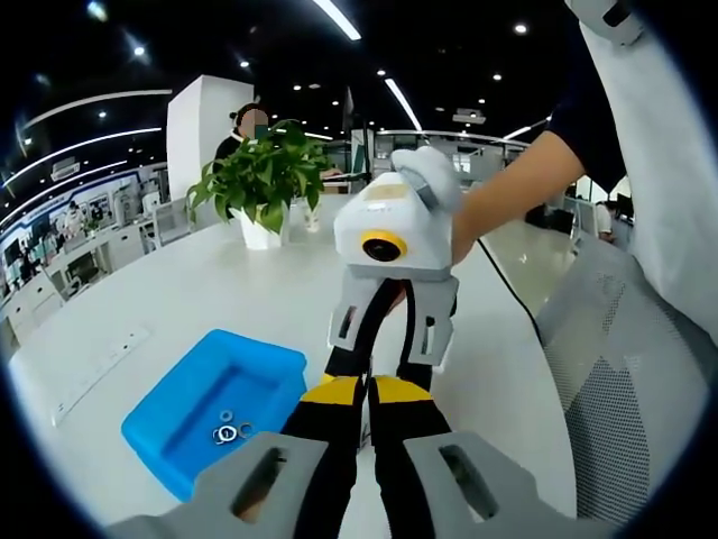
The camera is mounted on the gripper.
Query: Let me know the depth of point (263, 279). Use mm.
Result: 450 mm
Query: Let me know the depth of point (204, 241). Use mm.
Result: 745 mm
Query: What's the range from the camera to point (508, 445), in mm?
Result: 135 mm
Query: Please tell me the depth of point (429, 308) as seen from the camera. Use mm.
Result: 157 mm
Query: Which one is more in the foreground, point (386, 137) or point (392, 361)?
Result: Point (392, 361)
